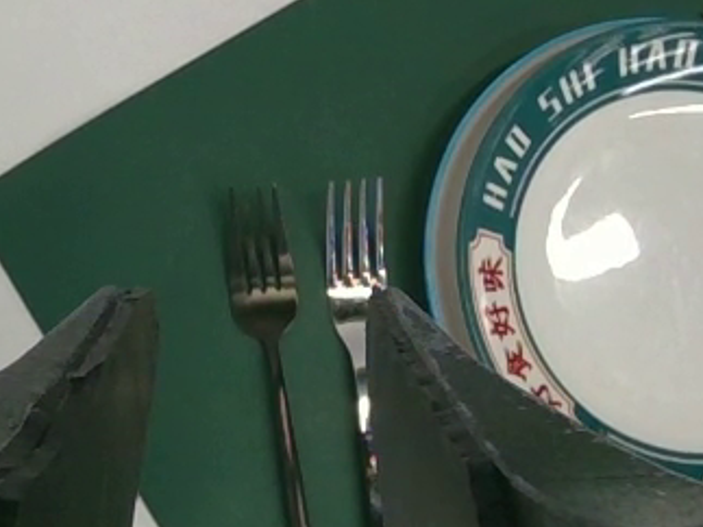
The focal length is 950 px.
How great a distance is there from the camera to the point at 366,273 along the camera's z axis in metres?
0.388

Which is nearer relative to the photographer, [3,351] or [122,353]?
[122,353]

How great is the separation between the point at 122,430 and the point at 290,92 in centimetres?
29.4

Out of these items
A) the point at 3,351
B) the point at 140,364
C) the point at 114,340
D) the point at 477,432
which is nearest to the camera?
the point at 477,432

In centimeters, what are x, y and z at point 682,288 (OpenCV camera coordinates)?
(13.3, 1.2, 39.8)

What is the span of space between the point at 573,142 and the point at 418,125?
0.065 meters

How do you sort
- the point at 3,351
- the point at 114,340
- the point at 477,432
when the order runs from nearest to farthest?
the point at 477,432, the point at 114,340, the point at 3,351

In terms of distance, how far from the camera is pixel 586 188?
1.299 feet

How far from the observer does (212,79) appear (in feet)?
1.290

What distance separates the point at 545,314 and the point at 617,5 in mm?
148

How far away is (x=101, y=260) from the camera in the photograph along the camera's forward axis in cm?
37.6

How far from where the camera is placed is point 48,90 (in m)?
0.382

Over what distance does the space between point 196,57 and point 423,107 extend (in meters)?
0.101

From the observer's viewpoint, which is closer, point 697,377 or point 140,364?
point 140,364

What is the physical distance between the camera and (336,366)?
38.4 centimetres

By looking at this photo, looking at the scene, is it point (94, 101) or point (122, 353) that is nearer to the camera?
point (122, 353)

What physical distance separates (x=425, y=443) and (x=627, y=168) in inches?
12.90

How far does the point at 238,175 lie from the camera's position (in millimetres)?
389

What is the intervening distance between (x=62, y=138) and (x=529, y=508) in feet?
1.143

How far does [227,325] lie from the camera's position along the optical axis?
0.380 metres

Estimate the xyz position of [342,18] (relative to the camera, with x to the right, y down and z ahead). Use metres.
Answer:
(-0.006, -0.105, 0.406)

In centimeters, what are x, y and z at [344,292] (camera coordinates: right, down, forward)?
(-0.6, 1.5, 38.6)

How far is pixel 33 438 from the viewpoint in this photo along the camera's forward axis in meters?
0.082
